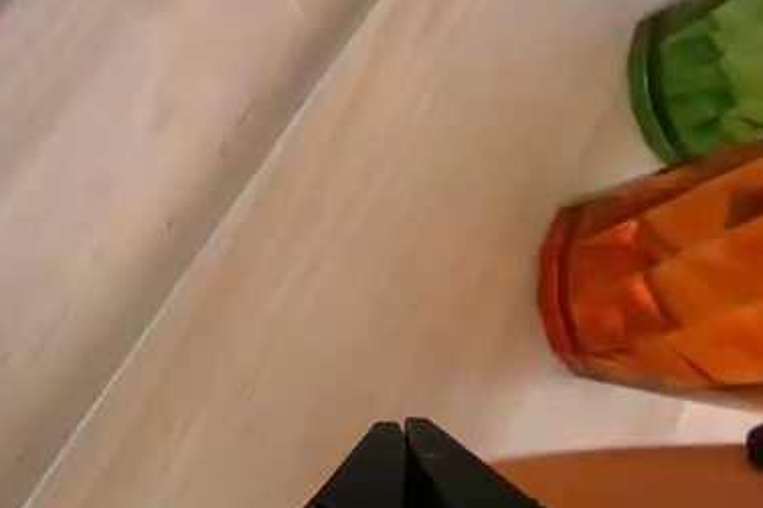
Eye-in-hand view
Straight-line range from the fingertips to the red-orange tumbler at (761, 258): 11.0 centimeters.
